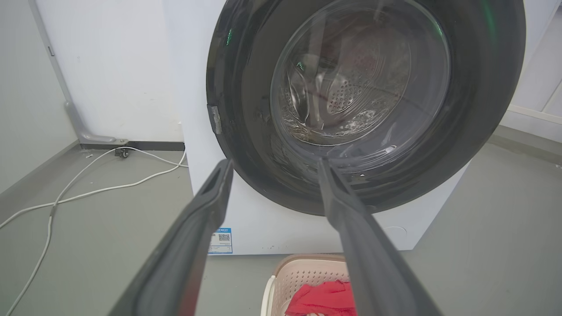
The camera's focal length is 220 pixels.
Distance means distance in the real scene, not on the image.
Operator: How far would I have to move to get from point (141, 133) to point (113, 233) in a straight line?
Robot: Around 0.562 m, point to point.
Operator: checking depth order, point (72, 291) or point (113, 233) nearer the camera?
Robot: Point (72, 291), by the look of it.
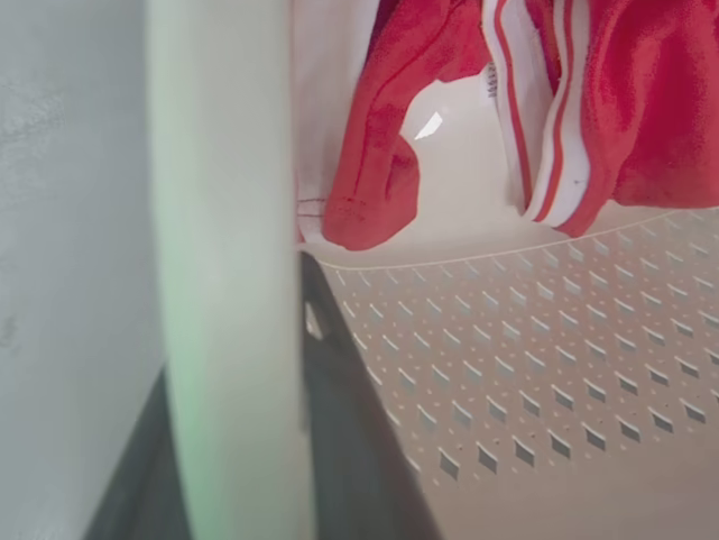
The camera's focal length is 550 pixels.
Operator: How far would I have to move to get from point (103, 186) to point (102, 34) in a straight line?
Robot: Around 0.068 m, point to point.
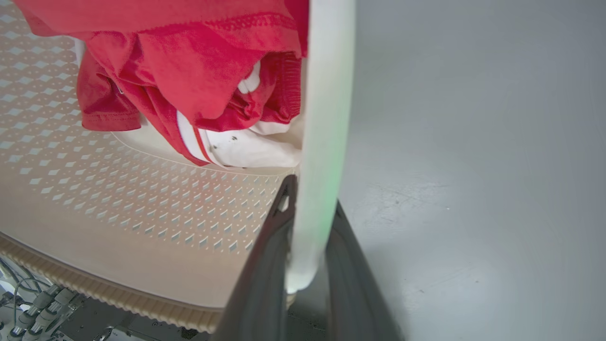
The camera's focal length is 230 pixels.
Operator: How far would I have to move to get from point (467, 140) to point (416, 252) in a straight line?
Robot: Around 0.177 m, point to point.
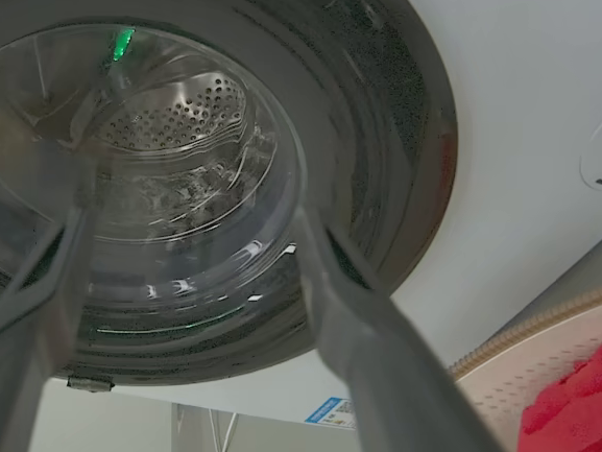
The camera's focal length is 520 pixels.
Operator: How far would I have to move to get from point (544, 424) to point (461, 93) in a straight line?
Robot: Around 0.295 m, point to point.
